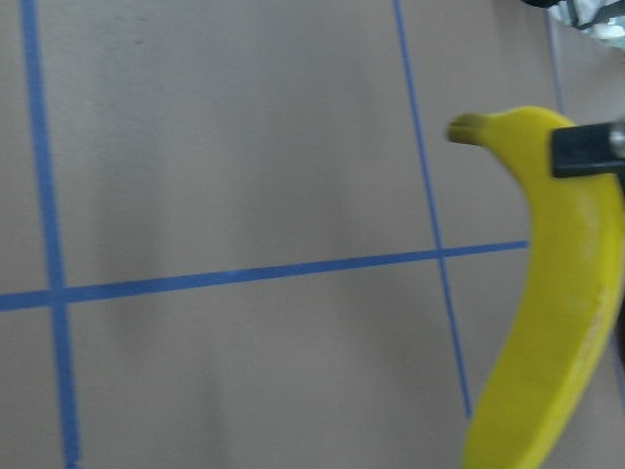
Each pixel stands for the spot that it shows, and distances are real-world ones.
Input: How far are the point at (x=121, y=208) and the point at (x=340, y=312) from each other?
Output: 20.8 cm
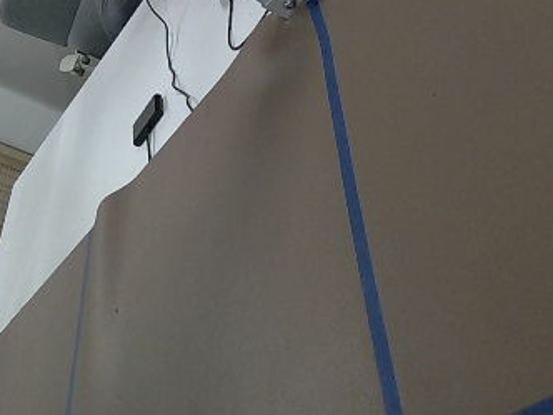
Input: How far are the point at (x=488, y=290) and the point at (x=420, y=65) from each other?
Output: 15.3 cm
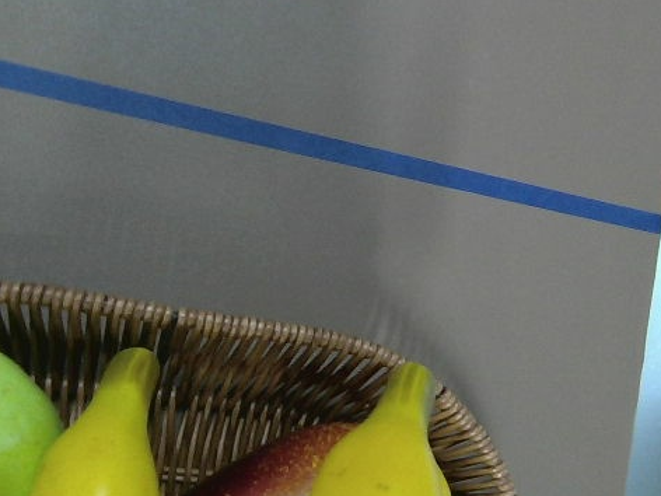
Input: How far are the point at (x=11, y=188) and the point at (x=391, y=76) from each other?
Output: 16.6 cm
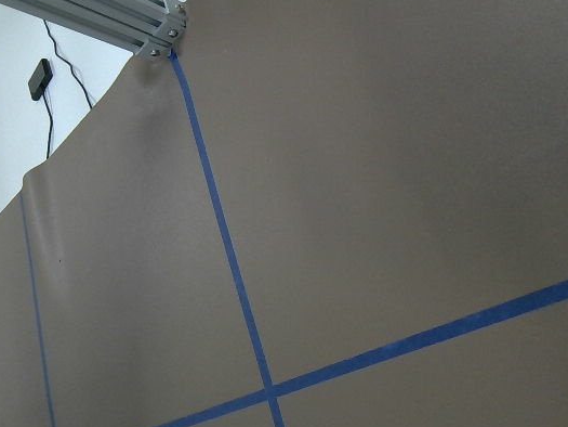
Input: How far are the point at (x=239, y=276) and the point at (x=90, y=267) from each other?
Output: 26.5 cm
